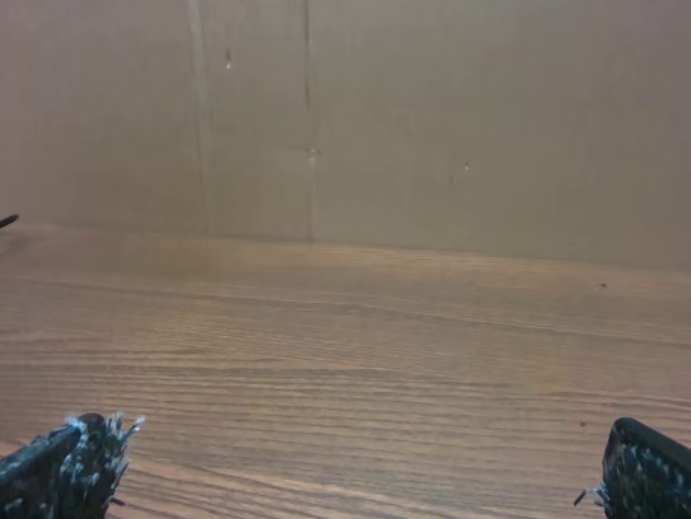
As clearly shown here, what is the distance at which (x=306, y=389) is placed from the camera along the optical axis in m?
0.39

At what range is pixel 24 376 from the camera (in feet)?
1.36

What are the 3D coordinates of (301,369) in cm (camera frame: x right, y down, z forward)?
(-3.6, 9.3, 41.7)

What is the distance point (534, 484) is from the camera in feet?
1.00

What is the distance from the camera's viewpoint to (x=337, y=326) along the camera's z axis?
1.570 feet

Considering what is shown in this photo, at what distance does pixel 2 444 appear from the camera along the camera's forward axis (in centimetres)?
34.5

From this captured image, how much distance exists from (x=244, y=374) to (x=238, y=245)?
10.81 inches

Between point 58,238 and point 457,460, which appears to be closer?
point 457,460

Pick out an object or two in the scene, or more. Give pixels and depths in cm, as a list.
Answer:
- brown wall (495, 114): 56.0 cm

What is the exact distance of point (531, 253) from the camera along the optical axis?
614 mm

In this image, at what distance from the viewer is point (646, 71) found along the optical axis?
51.2cm

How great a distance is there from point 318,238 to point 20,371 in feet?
1.18

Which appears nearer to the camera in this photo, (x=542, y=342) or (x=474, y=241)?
(x=542, y=342)

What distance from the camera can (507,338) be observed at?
0.46m

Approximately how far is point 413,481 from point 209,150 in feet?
1.61

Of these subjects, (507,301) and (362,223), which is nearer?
(507,301)

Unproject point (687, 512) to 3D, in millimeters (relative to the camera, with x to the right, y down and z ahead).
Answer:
(51, 38, 70)

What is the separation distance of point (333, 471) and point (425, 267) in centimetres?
32.1
